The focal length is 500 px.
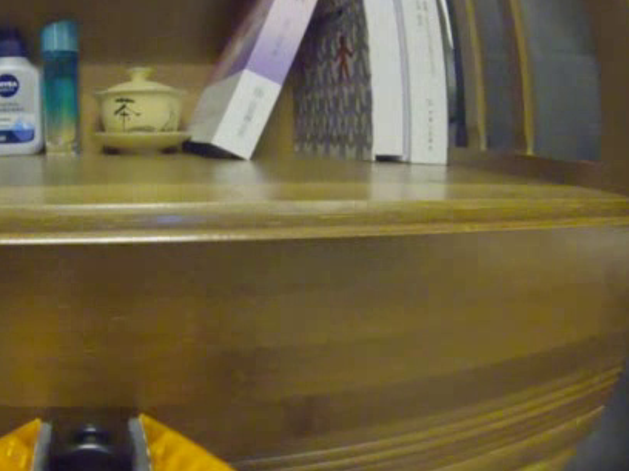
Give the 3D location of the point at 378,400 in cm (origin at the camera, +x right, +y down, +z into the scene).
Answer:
(2.7, 6.5, 16.7)

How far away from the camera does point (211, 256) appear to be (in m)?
0.131

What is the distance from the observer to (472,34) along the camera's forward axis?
0.338 metres

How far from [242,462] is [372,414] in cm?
4.9

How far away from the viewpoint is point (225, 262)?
133mm

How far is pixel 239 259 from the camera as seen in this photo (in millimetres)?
134

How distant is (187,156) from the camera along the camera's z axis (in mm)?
368

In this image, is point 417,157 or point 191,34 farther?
point 191,34

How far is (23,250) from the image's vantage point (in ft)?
0.366

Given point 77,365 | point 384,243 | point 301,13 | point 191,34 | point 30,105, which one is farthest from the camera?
point 191,34

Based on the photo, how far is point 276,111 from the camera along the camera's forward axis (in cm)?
49.3

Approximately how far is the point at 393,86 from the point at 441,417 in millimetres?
271

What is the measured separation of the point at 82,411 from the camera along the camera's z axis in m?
0.128

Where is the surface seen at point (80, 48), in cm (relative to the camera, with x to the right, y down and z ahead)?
(-20.7, -20.9, 40.4)

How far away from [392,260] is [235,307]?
0.167 feet

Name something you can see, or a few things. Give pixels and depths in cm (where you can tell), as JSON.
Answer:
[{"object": "drawer knob", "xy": [90, 462], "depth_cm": 11.3}, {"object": "desk", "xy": [108, 197]}]

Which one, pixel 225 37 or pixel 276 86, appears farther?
pixel 225 37

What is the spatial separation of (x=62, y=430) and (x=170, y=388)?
36 mm
